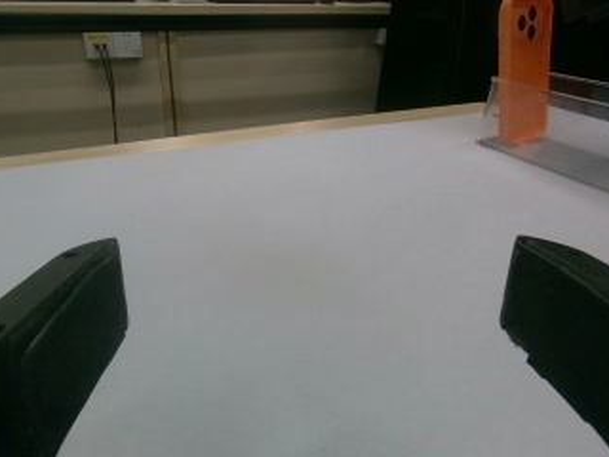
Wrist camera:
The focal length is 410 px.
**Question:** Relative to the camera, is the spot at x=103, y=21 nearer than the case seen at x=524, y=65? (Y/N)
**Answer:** N

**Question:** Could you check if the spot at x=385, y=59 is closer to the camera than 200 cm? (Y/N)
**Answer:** Y

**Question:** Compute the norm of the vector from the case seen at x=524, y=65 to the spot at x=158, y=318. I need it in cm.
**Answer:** 46.9 cm

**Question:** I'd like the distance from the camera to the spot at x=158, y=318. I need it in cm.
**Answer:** 21.6 cm

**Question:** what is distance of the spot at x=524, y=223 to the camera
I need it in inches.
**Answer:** 13.2 in

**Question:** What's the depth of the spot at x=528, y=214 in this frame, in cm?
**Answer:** 35.0 cm

